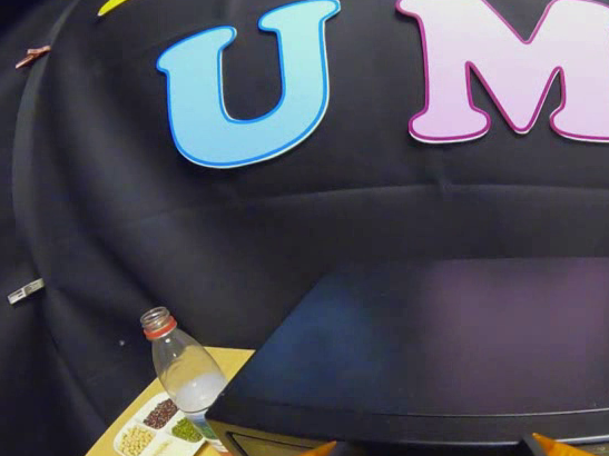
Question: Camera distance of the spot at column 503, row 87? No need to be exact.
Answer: 45 cm

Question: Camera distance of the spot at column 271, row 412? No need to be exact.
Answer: 16 cm

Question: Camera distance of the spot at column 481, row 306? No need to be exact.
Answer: 21 cm

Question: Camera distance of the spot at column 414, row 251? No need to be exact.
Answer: 57 cm

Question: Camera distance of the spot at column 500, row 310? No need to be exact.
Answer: 19 cm

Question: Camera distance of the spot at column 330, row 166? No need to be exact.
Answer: 58 cm

